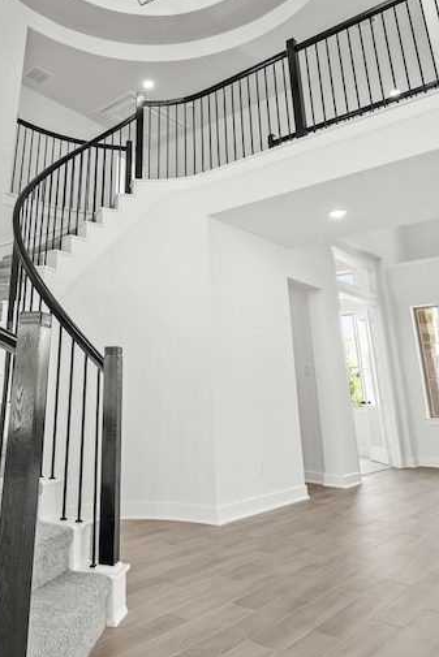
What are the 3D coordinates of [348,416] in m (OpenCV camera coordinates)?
(1.49, 0.96, 6.87)

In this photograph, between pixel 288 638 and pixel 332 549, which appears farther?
pixel 332 549

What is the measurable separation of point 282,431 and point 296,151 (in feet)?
9.29

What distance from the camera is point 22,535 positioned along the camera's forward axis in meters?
1.67

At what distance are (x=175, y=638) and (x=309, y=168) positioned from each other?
3.38 m

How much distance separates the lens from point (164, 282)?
16.7ft

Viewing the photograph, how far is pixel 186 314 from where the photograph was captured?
4976 millimetres

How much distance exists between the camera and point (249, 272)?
5538mm

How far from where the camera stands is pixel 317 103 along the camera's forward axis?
806 centimetres

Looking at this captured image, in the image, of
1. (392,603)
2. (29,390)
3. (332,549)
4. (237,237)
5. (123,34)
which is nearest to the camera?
(29,390)

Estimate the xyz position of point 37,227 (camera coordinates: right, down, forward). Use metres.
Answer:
(-2.06, -1.15, 5.54)

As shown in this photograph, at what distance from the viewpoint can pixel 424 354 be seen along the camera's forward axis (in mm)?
8871

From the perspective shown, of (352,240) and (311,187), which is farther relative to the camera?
(352,240)

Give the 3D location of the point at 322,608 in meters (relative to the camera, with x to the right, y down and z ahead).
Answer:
(0.48, 1.36, 3.08)

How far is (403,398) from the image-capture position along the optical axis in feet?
28.9

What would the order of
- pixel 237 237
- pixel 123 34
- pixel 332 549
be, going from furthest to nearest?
pixel 123 34
pixel 237 237
pixel 332 549

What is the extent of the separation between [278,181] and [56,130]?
472 centimetres

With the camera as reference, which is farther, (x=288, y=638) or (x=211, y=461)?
(x=211, y=461)

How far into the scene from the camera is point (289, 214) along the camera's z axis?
505 cm

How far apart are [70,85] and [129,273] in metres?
4.15

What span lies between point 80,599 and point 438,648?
155 centimetres

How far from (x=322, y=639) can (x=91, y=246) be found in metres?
3.48

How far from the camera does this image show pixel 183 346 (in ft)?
16.3
